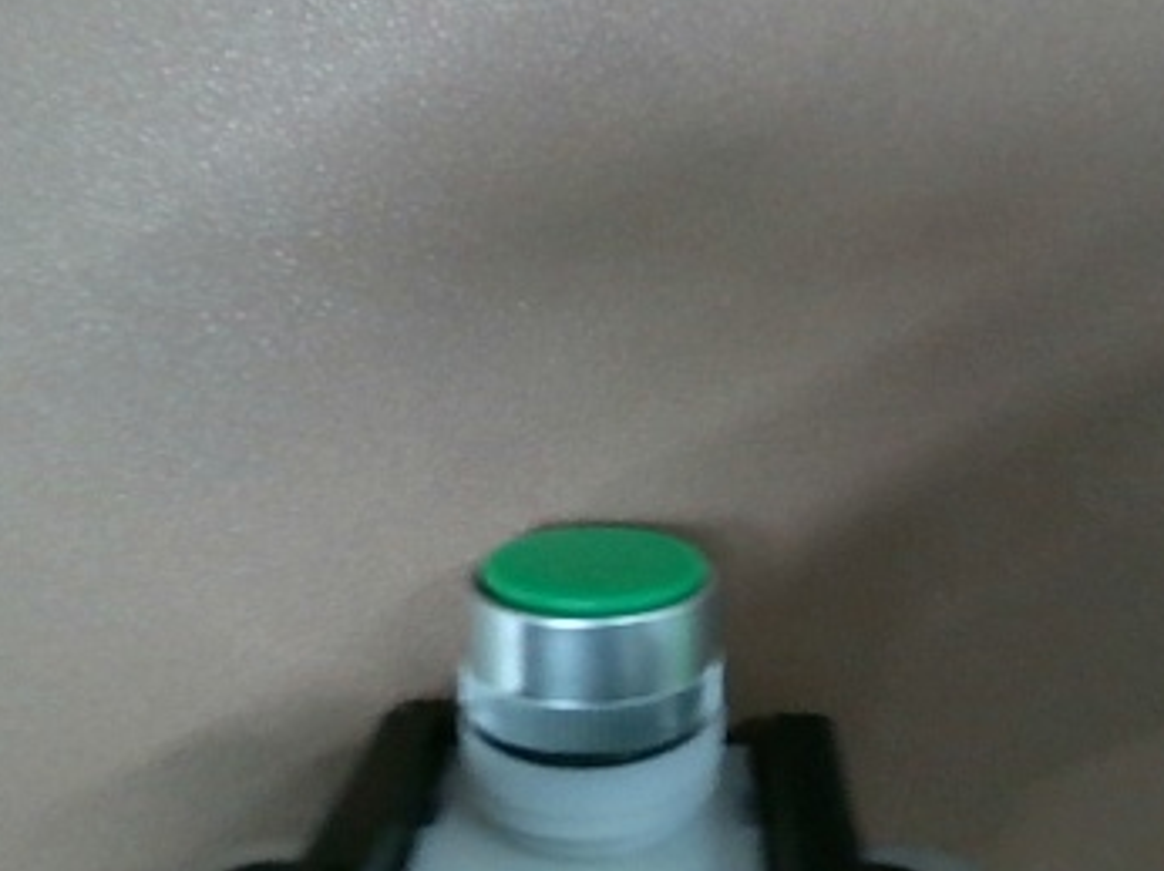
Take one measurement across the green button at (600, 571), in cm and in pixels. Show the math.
Physical span ≈ 2.5 cm
Edges: (482, 571), (708, 571)
Span in pixels = 708 − 482 = 226 px
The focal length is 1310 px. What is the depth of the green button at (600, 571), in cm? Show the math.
Distance from the camera = focal length × physical span / span in pixels = 1310 × 2.5 / 226 = 14.5 cm
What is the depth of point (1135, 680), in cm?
16.0
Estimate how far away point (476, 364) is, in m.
0.153
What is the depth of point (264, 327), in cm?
15.2
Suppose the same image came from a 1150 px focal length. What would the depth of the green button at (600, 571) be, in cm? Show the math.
Distance from the camera = focal length × physical span / span in pixels = 1150 × 2.5 / 226 = 12.7 cm
